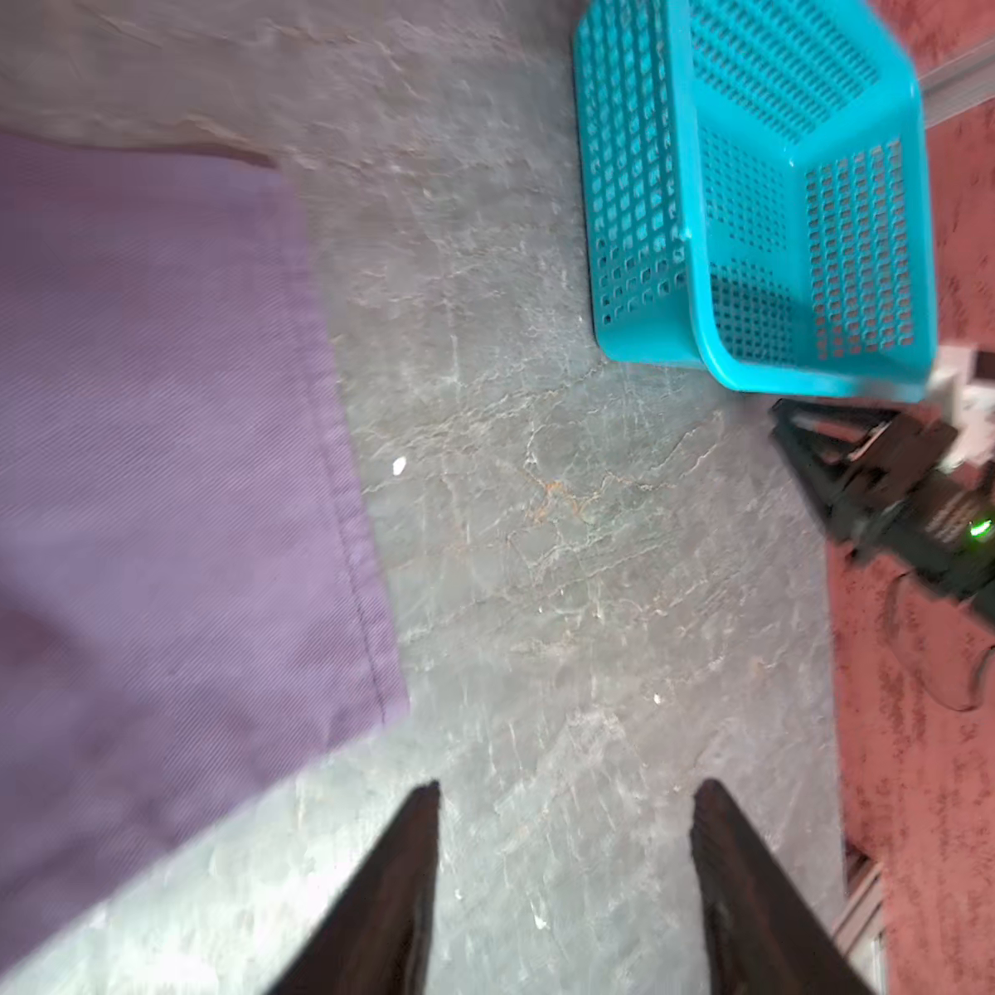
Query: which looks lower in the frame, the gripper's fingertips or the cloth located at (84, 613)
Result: In the frame, the gripper's fingertips appear lower than the cloth located at (84, 613).
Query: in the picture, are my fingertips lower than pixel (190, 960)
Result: No.
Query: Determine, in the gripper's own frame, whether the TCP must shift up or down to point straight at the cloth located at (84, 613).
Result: It's down.
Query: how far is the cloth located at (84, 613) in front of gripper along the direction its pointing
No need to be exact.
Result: Approx. 9 centimeters.
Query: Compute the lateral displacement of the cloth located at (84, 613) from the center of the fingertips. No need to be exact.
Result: I'd say 16 centimeters to the left.
